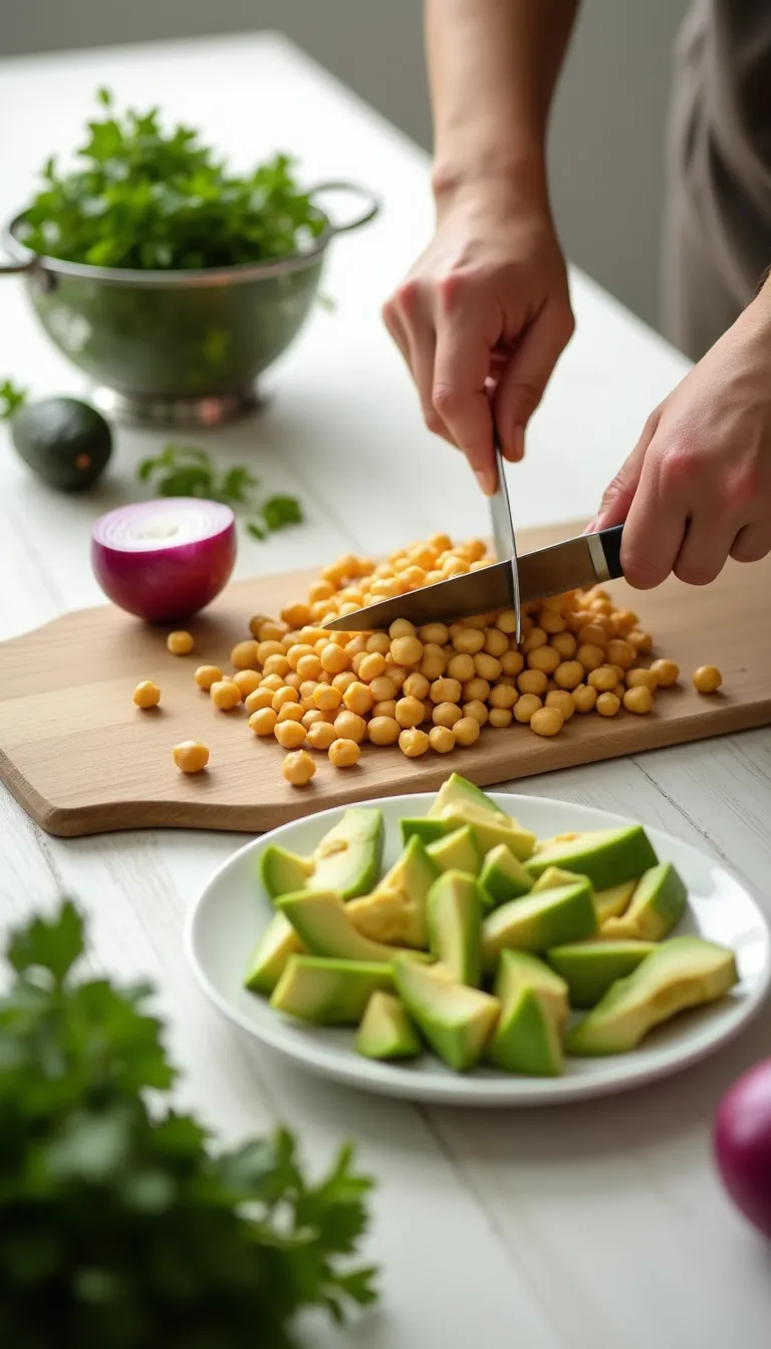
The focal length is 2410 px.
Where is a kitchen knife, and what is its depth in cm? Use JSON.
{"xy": [497, 584], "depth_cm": 122.6}
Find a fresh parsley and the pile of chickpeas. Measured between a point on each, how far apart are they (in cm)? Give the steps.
Fresh parsley: at (165, 203), depth ≈ 146.7 cm
Pile of chickpeas: at (426, 667), depth ≈ 121.3 cm
Difference in the image plane ≈ 32.3 cm
Depth difference = 146.7 - 121.3 = 25.4 cm
Total distance = sqrt(difference in the image plane^2 + depth difference^2) = sqrt(32.3^2 + 25.4^2) = 41.1 cm
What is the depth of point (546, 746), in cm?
118.2
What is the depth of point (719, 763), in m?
1.186
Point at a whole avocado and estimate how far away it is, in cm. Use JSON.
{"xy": [62, 442], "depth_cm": 143.3}
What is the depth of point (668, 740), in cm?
119.9
